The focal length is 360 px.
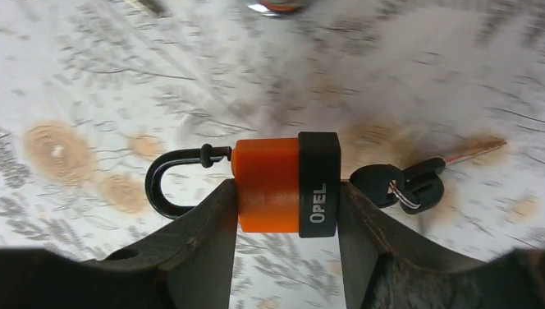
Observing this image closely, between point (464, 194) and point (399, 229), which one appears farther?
point (464, 194)

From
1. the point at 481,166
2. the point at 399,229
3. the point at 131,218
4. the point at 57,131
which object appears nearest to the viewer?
the point at 399,229

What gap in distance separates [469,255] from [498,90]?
100mm

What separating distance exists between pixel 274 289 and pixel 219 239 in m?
0.147

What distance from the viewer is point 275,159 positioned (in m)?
0.138

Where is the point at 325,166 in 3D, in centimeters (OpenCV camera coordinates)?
(2.1, 0.5, 13.6)

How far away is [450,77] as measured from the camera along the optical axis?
0.154m

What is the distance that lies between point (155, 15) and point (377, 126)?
116 millimetres

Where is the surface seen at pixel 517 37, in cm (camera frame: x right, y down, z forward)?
(10.3, -4.9, 14.2)

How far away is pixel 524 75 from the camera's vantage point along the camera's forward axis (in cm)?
14.8

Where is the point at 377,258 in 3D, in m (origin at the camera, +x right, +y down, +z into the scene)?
(0.023, 0.023, 0.077)

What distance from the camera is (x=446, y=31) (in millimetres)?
145

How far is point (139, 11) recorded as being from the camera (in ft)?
0.526

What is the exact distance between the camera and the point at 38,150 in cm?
20.8

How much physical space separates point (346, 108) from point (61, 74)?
14.3 cm

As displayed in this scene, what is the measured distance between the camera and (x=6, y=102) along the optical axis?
0.194 metres

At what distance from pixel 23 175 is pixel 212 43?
0.485ft

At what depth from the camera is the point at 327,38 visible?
154 mm

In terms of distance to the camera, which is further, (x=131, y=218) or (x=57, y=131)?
(x=131, y=218)

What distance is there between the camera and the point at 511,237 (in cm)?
19.0

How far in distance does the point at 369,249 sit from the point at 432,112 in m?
0.102

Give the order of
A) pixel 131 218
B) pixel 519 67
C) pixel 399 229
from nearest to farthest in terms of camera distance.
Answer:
pixel 399 229 < pixel 519 67 < pixel 131 218

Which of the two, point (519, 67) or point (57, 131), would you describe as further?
point (57, 131)
